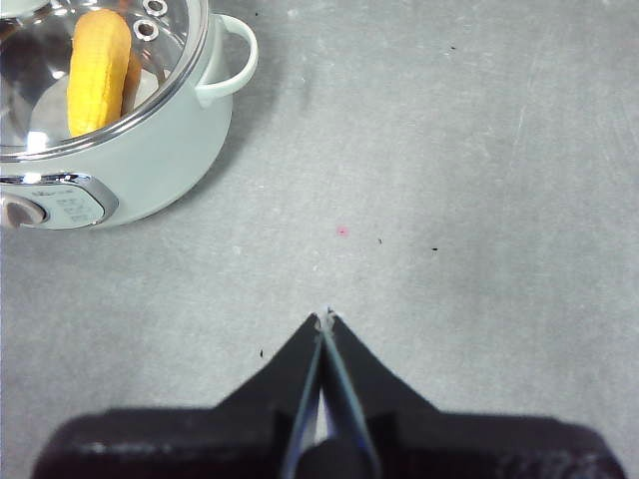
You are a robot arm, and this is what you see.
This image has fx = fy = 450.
The camera sees the table near (479, 200) at a depth of 44.8 centimetres.
The camera sees the corn near (98, 70) at a depth of 36.0 centimetres.
The camera sees the spot at (273, 364) at a depth of 9.6 centimetres.
The camera sees the spot at (205, 84) at a depth of 32.7 centimetres.
